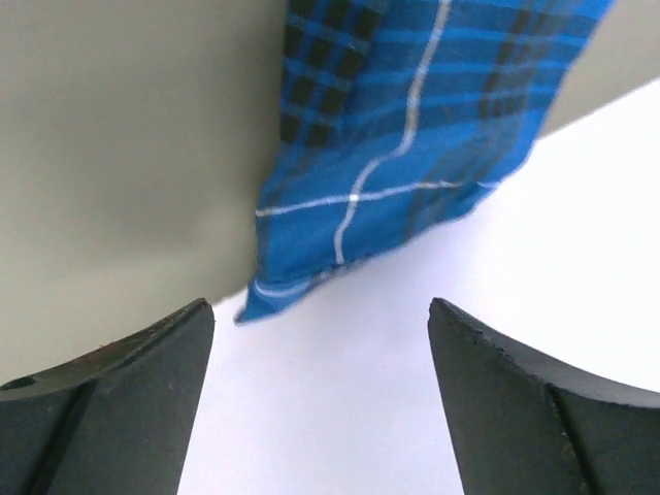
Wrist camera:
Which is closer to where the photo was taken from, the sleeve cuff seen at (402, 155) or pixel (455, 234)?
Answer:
the sleeve cuff seen at (402, 155)
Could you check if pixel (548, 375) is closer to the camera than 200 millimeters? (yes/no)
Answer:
yes
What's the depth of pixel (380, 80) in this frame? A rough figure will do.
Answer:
123 millimeters
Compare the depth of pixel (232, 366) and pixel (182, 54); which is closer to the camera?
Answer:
pixel (182, 54)
